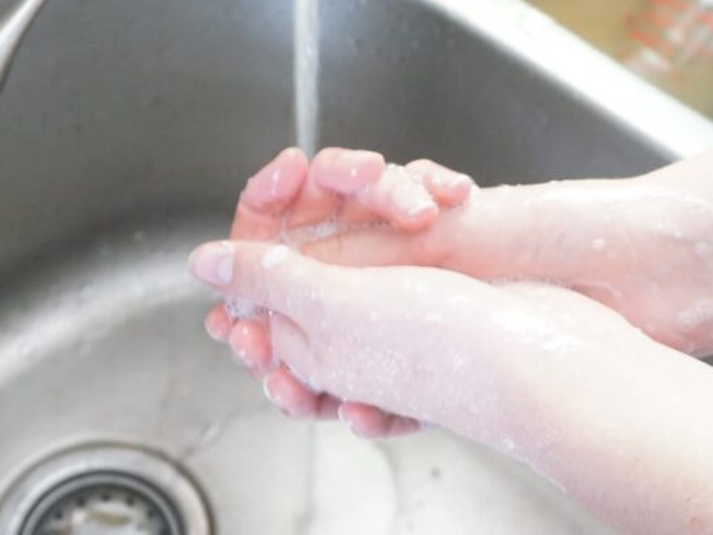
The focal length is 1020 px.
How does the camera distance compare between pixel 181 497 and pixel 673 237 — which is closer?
pixel 673 237

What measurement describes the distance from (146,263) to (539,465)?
1.38ft

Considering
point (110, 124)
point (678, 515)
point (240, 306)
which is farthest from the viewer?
point (110, 124)

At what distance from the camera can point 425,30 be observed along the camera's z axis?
0.63 m

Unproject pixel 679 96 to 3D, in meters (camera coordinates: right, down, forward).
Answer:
(0.23, -0.12, 0.74)

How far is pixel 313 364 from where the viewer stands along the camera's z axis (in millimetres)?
512

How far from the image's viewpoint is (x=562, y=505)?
0.66 metres

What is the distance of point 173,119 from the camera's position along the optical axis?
0.70m

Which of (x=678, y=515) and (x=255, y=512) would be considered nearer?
(x=678, y=515)

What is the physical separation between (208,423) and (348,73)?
257mm

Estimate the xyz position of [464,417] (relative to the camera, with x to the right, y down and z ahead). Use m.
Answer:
(0.05, 0.06, 0.44)

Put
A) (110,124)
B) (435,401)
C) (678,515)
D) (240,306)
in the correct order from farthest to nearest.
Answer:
(110,124), (240,306), (435,401), (678,515)

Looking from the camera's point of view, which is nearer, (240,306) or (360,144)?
(240,306)

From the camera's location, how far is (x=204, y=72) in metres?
0.69

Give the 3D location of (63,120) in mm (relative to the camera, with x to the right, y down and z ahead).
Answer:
(-195, -97, 667)

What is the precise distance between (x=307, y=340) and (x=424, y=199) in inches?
3.6

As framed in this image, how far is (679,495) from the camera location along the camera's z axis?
1.19 ft

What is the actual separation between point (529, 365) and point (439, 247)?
0.39 feet

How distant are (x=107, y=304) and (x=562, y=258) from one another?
366 mm

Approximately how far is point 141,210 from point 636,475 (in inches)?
18.6

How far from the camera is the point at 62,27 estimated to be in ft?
2.04

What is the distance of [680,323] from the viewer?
506 millimetres

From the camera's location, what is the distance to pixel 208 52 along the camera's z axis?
676mm
